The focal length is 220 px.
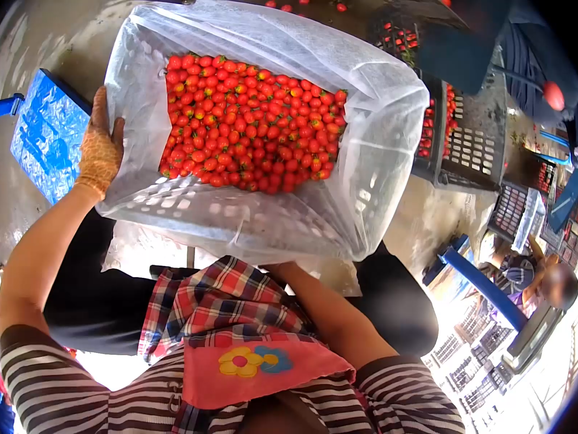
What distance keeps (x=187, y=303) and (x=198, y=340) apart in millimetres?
105

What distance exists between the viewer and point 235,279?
335 millimetres

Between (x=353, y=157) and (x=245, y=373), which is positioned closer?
(x=245, y=373)

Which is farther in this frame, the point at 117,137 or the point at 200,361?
the point at 117,137

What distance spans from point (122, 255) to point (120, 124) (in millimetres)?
504

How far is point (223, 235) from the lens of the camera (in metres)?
0.311

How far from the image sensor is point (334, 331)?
0.298m

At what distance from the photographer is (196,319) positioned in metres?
0.275

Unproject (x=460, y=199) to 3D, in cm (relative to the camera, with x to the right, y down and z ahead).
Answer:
(76.1, -8.5, 75.9)

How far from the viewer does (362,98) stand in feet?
1.207

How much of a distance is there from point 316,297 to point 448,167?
638 millimetres

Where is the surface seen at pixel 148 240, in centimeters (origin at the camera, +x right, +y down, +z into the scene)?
(-41.9, 6.9, 56.4)

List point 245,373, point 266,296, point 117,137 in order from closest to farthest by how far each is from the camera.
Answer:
point 245,373 → point 117,137 → point 266,296

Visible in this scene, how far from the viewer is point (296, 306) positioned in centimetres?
36.1

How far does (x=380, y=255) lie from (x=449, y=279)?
0.689 metres

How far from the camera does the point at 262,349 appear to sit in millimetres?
198

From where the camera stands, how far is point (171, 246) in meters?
0.593

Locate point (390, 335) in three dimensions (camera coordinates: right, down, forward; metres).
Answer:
(0.210, 0.233, 0.368)

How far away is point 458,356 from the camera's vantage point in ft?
3.702

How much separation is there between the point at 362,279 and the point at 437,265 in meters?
0.682

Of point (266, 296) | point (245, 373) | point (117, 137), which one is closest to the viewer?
point (245, 373)

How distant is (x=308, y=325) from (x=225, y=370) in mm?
208

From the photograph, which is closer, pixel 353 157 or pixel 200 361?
pixel 200 361
